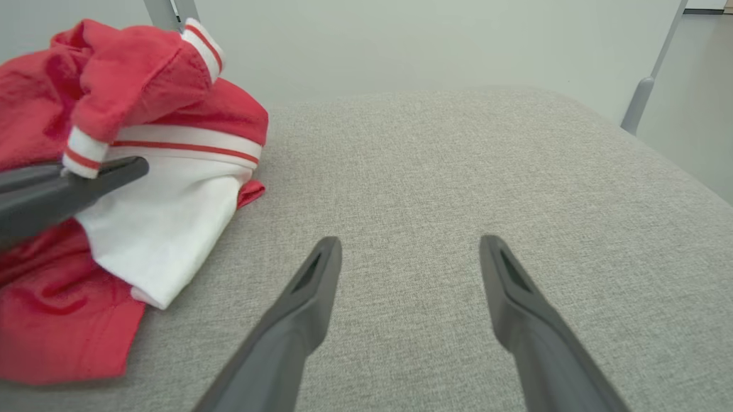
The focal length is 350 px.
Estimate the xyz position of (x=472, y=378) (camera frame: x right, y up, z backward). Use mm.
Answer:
(49, -79, -154)

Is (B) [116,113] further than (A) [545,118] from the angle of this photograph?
No

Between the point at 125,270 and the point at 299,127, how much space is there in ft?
0.665

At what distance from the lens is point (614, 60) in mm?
740

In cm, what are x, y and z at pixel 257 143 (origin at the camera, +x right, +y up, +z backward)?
(-7.3, 4.2, -24.6)

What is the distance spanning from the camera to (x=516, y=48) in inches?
27.72

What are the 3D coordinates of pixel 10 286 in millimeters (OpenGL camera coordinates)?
(-163, -37, -167)

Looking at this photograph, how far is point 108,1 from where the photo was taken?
59.6cm

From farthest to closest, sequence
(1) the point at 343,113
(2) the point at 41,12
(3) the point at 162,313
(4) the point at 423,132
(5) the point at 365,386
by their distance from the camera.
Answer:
(2) the point at 41,12
(1) the point at 343,113
(4) the point at 423,132
(3) the point at 162,313
(5) the point at 365,386

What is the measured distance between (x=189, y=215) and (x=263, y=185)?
6.5 cm

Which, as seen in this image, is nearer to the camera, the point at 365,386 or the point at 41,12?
the point at 365,386

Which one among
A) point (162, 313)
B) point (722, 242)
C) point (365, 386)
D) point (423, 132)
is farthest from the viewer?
point (423, 132)

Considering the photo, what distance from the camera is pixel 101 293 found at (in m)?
0.186

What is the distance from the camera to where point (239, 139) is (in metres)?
0.232

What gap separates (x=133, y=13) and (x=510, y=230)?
2.301 feet

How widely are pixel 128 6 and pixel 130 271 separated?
2.029 feet

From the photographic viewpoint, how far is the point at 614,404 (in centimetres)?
5.4

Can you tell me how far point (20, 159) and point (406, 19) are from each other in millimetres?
619

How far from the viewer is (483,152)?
29.5 cm

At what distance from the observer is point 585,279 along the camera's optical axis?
0.189m

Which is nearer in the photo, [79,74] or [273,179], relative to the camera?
[79,74]

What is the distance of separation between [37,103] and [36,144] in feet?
0.072

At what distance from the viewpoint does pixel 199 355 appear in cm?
16.9
